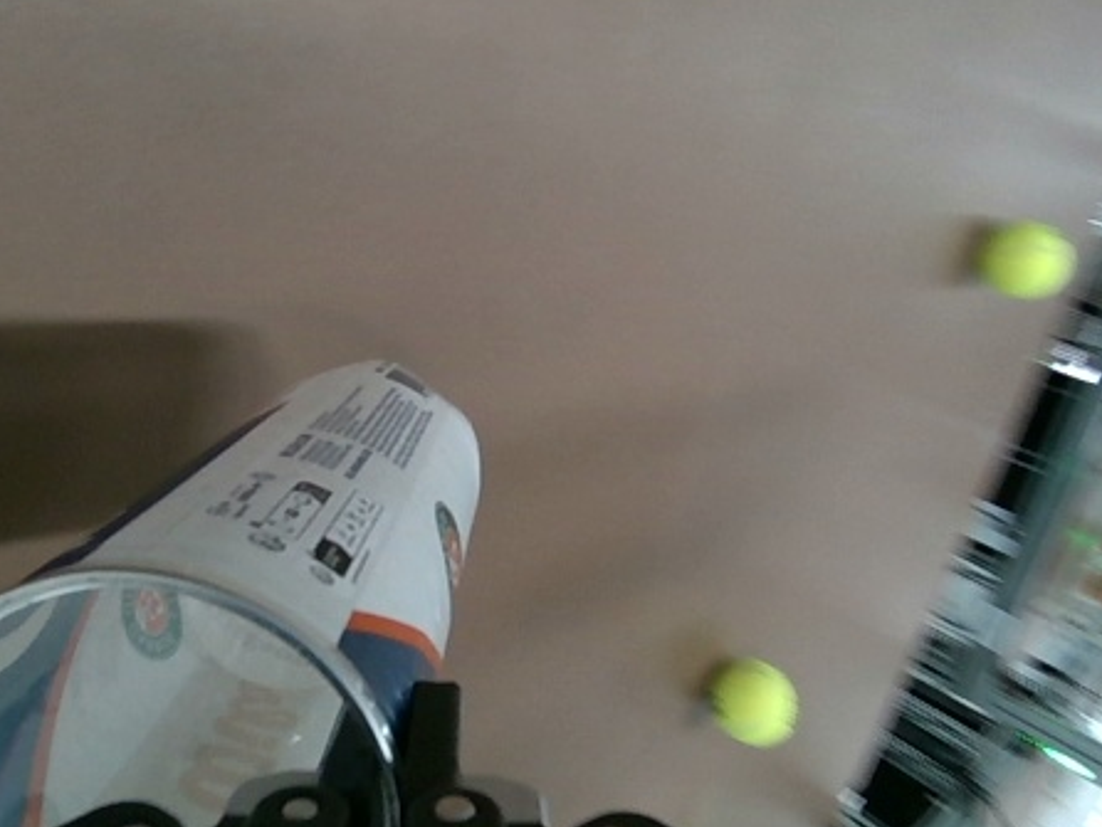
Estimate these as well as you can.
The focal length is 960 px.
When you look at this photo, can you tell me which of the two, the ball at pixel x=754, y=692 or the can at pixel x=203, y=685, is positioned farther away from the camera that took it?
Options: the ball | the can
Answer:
the ball
